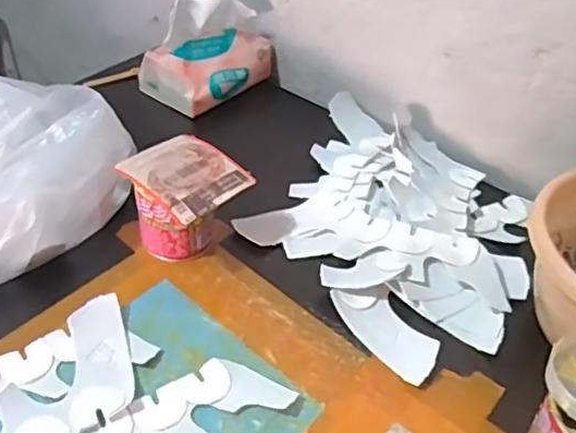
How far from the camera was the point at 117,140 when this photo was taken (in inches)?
21.85

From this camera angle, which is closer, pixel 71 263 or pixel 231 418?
pixel 231 418

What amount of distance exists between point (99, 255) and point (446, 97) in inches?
14.28

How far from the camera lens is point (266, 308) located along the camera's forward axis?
0.508 m

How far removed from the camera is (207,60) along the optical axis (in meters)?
0.702

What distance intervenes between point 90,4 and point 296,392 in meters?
0.797

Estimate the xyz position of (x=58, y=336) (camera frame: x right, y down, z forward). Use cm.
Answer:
(-16.9, 8.8, 47.1)

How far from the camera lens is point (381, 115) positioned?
0.701 m

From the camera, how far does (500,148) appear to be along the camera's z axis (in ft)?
2.033

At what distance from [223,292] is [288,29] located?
1.147ft

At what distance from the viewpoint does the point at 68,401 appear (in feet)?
1.419

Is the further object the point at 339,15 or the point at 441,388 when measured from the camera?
the point at 339,15

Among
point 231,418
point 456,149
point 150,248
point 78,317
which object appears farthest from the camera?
point 456,149

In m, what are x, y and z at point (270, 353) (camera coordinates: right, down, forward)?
(-0.013, 0.100, 0.476)

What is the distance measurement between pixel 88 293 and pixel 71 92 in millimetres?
197

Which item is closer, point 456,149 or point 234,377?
point 234,377

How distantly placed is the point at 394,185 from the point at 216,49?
269 mm

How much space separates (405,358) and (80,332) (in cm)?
24.0

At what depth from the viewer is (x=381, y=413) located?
0.445 m

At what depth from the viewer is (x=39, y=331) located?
477 millimetres

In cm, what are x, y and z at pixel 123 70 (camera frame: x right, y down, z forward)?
(-20.3, -18.0, 78.1)

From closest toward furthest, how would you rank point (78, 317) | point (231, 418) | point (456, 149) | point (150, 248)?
point (231, 418)
point (78, 317)
point (150, 248)
point (456, 149)

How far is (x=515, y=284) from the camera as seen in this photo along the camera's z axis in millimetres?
531
